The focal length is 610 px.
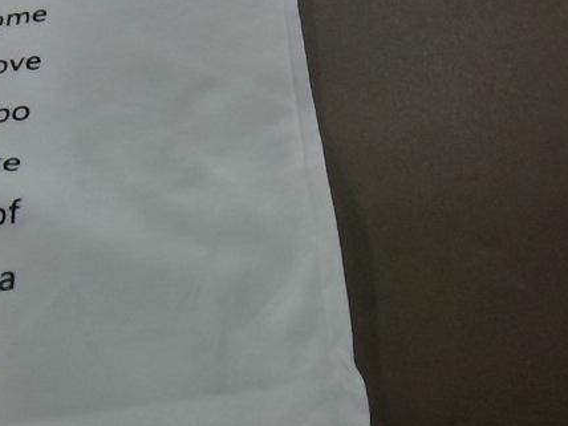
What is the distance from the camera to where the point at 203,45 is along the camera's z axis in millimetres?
229

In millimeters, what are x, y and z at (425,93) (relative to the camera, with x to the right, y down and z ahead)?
(51, -43, 218)

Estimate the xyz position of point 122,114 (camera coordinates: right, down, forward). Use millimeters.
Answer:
(-59, -36, 222)

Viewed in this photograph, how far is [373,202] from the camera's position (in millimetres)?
205

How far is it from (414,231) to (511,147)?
46mm

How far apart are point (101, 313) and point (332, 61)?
12.0 centimetres

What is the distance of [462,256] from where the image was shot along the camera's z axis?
19.6 cm

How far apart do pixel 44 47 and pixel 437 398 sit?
0.621ft

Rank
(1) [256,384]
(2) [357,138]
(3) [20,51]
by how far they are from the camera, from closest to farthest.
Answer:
(1) [256,384] < (2) [357,138] < (3) [20,51]

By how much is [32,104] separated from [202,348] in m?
0.113

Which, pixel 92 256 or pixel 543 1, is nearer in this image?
pixel 92 256

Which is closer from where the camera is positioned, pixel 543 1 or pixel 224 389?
pixel 224 389

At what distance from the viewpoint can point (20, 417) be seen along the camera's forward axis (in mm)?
187

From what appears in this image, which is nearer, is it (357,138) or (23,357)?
(23,357)

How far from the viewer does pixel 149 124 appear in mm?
219

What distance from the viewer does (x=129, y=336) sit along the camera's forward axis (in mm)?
192

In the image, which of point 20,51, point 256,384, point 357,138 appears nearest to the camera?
point 256,384

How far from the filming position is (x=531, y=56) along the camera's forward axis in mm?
220

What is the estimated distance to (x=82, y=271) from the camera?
0.200 m

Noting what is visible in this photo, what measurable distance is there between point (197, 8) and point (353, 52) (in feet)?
0.208

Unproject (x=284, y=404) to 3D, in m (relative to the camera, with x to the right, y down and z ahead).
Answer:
(0.000, 0.055, 0.181)

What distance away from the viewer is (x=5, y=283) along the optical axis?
7.90 inches

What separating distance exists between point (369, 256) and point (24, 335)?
111 mm
